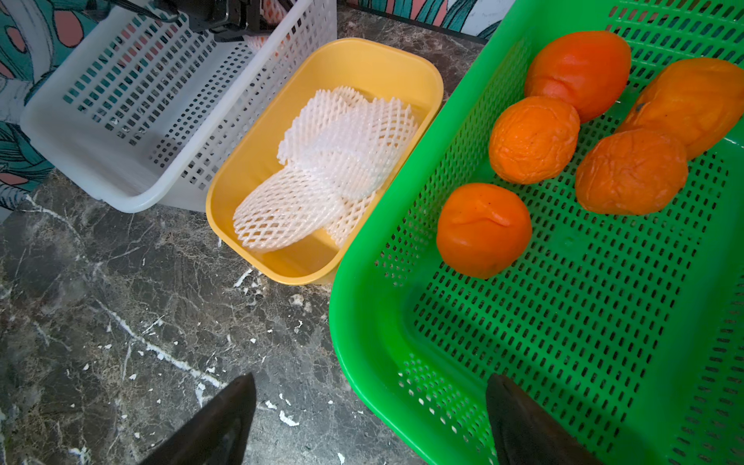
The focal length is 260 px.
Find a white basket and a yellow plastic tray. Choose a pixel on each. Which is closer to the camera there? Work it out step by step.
White basket: pixel (151, 102), depth ≈ 37.8 cm
Yellow plastic tray: pixel (383, 71), depth ≈ 28.5 cm
Depths: 28.5 < 37.8
Closer to the camera: yellow plastic tray
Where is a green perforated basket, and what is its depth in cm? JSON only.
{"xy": [608, 322], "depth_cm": 21.6}
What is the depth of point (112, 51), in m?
0.330
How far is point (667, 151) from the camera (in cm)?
18.5
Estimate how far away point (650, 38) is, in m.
0.223
